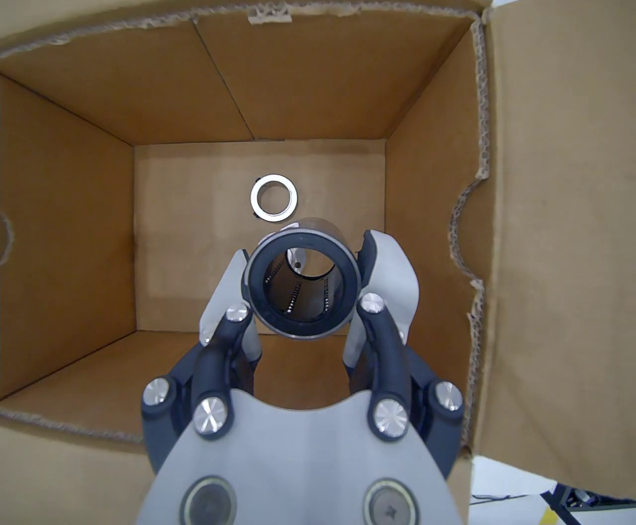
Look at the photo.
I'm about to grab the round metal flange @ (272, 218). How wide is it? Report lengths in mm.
Side to side, the width of the round metal flange @ (272, 218) is about 51 mm.
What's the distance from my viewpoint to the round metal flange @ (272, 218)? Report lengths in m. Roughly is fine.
The camera sees the round metal flange @ (272, 218) at a depth of 0.26 m.
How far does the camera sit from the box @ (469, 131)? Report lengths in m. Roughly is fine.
The box @ (469, 131) is at a depth of 0.12 m.
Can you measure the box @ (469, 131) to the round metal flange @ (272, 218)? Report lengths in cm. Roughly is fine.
The distance from the box @ (469, 131) to the round metal flange @ (272, 218) is 19 cm.
